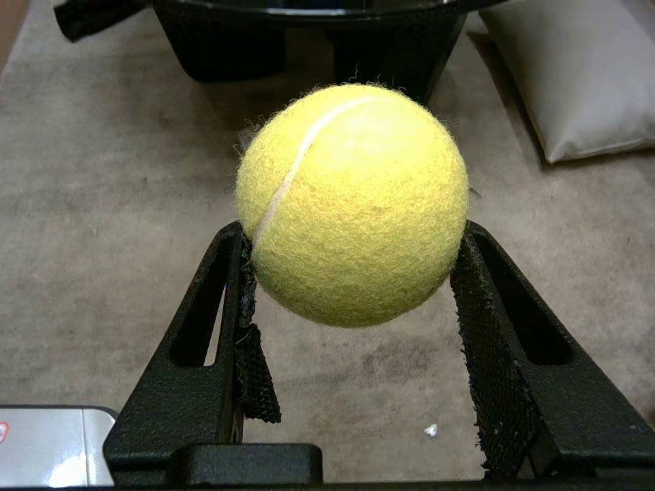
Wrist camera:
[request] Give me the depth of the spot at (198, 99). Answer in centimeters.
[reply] 100.1
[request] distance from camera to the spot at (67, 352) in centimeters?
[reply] 69.7
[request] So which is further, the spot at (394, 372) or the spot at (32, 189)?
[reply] spot at (32, 189)
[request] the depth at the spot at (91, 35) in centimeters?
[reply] 111.6
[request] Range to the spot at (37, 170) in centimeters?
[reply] 88.8
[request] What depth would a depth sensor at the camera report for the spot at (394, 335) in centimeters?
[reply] 72.5
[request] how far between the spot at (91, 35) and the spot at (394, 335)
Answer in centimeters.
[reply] 106.9
